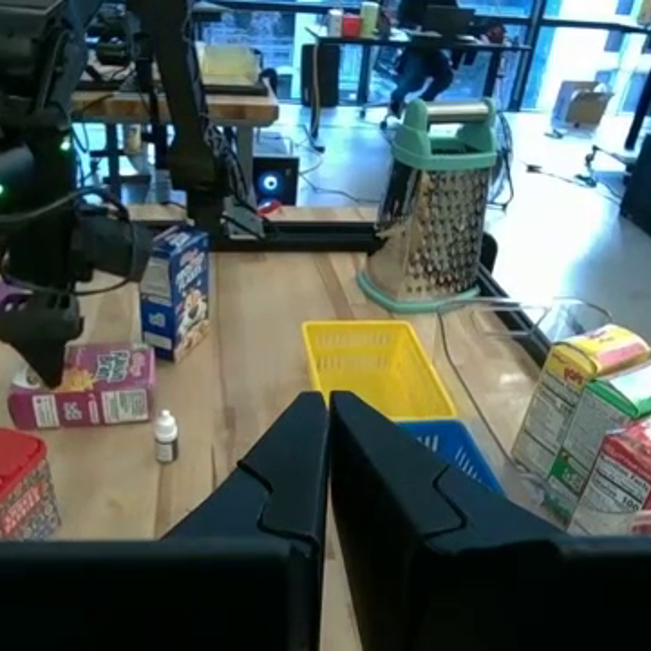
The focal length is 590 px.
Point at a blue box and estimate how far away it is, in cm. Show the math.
Location: (174, 281)
Opposite edges: (174, 226), (174, 360)
Apparent size = 360 − 226 = 134 px
Physical size ≈ 13.8 cm
Depth = focal length × physical size ÷ apparent size = 590 × 13.8 ÷ 134 = 60.8 cm
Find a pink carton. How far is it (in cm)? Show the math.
Location: (102, 396)
Opposite edges: (9, 389), (155, 381)
Apparent size = √((155 − 9)² + (389 − 381)²) = 146 px
Physical size ≈ 12.6 cm
Depth = focal length × physical size ÷ apparent size = 590 × 12.6 ÷ 146 = 50.9 cm
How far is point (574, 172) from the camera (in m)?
3.790
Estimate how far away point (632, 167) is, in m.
3.493
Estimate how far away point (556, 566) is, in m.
0.034
